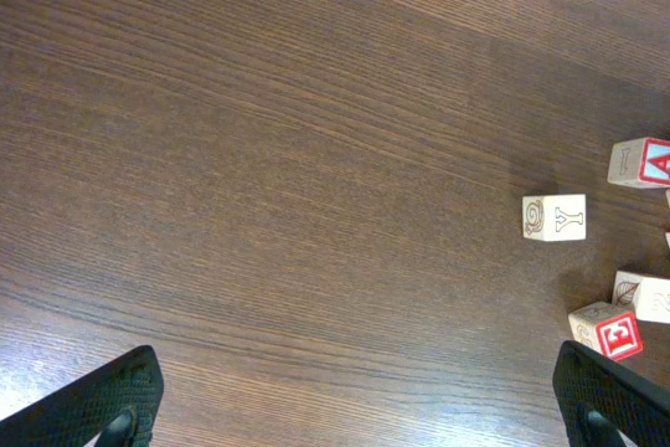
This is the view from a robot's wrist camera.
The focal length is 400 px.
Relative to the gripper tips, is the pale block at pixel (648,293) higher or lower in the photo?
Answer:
higher
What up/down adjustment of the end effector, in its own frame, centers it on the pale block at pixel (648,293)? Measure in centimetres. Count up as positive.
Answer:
-9.4
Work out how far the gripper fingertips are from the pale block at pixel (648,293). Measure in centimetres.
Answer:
27.3
